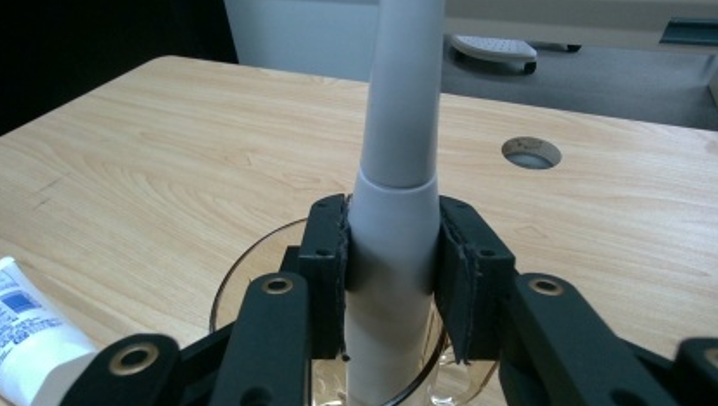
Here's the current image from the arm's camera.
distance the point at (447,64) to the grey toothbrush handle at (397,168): 185.4 centimeters
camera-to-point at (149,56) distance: 139.3 centimeters
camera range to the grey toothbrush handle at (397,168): 7.9 centimeters
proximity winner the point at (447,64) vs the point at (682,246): the point at (682,246)
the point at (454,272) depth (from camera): 8.3 centimeters
